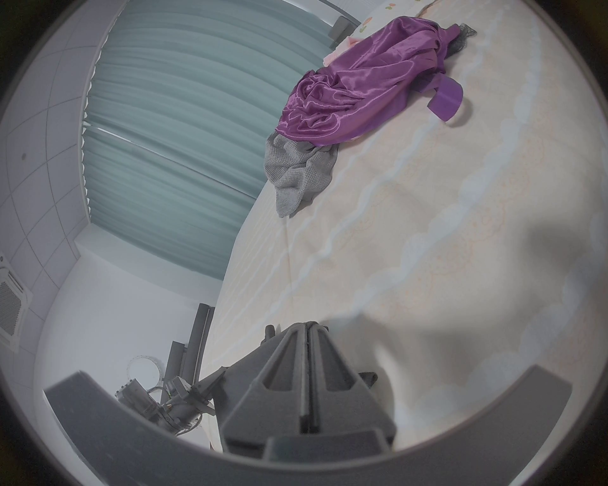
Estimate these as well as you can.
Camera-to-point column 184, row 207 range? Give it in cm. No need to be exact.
158
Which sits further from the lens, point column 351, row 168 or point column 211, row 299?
point column 211, row 299
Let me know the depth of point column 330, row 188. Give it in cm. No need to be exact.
22
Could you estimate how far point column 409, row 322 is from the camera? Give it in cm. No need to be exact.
8
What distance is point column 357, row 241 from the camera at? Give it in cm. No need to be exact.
14
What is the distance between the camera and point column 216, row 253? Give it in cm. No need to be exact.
209
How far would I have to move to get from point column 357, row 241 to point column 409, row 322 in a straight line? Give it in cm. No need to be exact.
8
